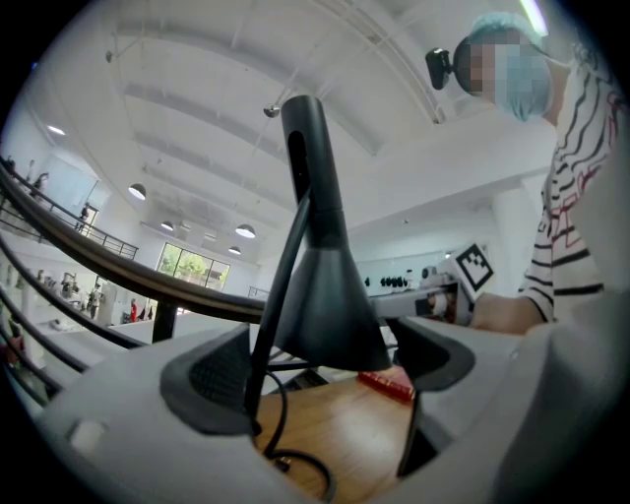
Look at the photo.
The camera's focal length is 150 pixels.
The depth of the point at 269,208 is 4.7 m.
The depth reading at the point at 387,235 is 3.7 m.
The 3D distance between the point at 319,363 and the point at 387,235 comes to 4.1 m.
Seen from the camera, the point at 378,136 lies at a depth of 2.1 m.
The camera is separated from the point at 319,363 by 0.1 m.
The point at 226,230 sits 5.8 m from the camera.
